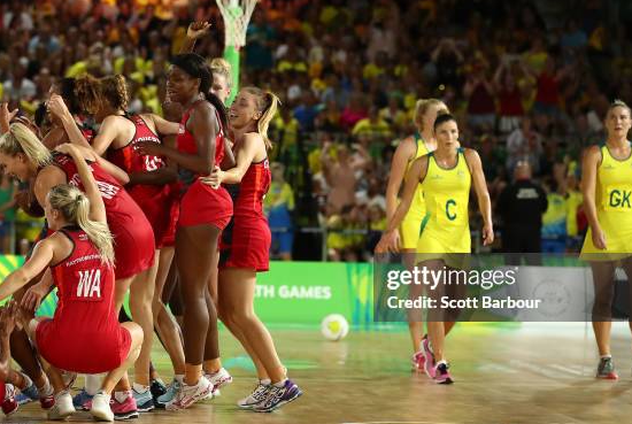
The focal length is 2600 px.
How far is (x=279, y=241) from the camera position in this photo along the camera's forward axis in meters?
33.7

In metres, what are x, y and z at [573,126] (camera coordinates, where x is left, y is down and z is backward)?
(-4.02, -1.33, -40.57)

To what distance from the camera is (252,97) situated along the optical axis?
1701cm

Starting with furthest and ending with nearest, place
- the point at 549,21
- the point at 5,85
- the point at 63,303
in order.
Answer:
the point at 549,21 > the point at 5,85 > the point at 63,303

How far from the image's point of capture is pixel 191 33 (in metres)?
18.5

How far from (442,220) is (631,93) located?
72.2ft

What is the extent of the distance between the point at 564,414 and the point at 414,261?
5.50 meters

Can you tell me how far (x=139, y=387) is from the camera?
16.3 m

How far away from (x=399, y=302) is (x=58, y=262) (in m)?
11.2

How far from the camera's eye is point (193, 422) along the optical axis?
603 inches

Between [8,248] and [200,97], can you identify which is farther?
[8,248]

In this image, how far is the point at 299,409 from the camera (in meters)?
16.6

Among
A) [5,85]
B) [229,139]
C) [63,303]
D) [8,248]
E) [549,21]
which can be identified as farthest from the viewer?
[549,21]

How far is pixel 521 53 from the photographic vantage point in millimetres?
43973

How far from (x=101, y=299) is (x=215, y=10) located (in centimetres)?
3061

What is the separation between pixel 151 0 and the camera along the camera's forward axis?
151 feet

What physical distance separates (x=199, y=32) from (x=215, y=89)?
82 cm

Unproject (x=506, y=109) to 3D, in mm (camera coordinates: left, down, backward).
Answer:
(-2945, -1584, -40317)

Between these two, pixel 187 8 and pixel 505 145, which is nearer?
pixel 505 145

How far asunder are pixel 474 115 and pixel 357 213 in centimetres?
665

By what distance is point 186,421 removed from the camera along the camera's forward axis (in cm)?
1539

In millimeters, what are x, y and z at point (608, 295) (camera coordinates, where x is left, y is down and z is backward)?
(-2422, 695, -21569)
